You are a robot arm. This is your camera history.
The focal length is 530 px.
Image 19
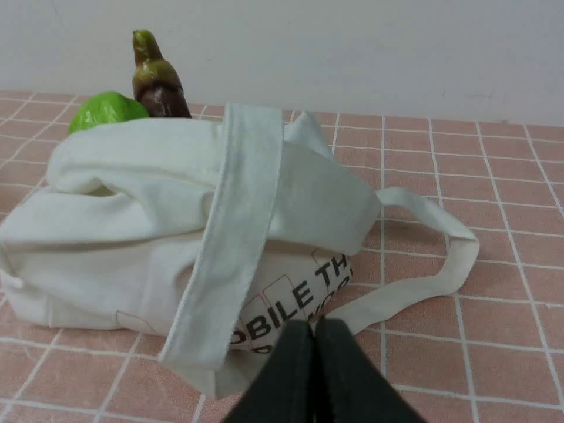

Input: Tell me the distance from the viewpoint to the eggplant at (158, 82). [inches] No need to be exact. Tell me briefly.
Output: Close to 13 inches.
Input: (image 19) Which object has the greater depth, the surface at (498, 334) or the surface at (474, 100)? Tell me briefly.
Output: The surface at (474, 100) lies farther out.
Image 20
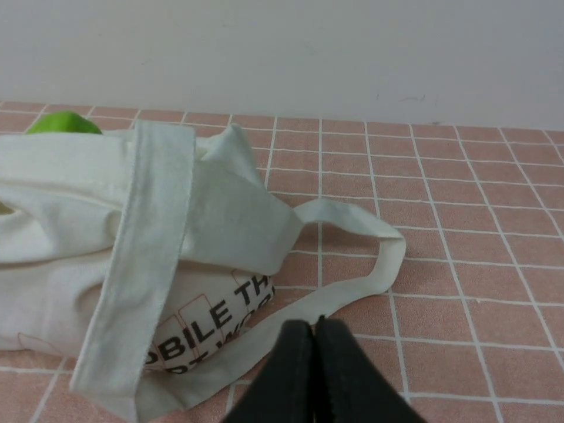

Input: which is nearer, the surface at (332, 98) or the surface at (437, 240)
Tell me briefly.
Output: The surface at (437, 240) is nearer.
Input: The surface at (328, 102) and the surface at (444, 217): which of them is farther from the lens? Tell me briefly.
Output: The surface at (328, 102).
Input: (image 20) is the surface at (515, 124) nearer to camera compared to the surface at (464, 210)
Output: nope
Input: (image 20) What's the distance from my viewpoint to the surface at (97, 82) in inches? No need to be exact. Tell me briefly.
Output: Roughly 22 inches from the viewpoint.
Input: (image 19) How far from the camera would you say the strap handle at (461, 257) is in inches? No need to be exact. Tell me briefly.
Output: Around 14 inches.
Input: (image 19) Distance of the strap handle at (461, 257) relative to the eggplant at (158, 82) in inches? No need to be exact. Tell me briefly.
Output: Around 9 inches.
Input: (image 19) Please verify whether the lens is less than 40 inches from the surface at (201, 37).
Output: yep
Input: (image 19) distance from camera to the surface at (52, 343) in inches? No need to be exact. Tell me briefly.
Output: Somewhere near 12 inches.
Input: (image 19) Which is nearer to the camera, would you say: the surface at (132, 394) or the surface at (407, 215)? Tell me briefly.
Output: I'd say the surface at (132, 394).
